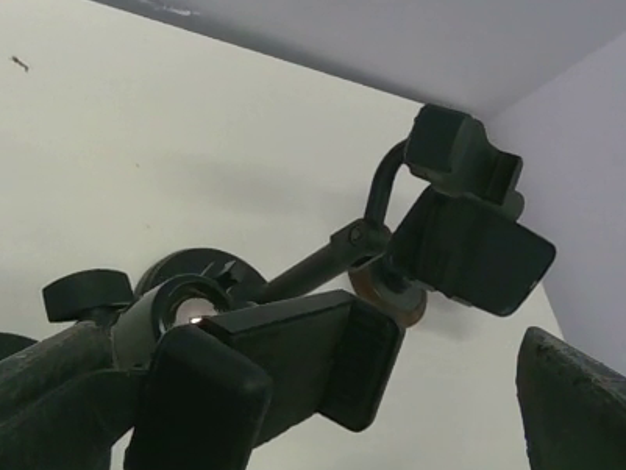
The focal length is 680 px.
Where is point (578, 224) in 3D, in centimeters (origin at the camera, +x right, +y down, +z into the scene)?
(31.4, -1.3, 79.1)

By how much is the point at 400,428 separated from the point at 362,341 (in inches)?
14.07

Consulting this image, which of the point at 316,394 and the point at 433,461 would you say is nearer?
the point at 316,394

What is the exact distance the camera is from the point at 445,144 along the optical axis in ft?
0.901

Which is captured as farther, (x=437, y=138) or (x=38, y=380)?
(x=437, y=138)

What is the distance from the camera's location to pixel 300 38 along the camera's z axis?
2.078ft

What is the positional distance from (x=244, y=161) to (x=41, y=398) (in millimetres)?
422

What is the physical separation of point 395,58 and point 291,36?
130 millimetres

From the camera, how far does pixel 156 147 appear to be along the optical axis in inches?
18.63

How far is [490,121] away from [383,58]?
25.0 centimetres

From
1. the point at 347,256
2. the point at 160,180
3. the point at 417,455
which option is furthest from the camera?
the point at 417,455

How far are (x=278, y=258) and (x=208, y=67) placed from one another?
0.166m

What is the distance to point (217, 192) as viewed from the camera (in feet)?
1.617

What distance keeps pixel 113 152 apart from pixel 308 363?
32.3cm

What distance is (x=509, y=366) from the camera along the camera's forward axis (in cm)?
65.1

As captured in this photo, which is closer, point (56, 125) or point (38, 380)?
point (38, 380)

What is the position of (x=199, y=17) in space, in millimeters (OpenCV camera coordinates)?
(-94, -180, 572)

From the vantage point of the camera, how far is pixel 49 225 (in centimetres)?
39.1

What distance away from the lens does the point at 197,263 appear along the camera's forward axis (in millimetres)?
432

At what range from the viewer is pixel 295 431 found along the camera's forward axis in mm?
443

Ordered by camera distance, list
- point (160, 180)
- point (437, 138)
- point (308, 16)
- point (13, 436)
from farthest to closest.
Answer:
point (308, 16), point (160, 180), point (437, 138), point (13, 436)

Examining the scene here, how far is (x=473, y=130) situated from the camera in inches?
11.29

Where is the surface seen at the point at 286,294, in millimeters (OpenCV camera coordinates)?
(-14, 33, 374)
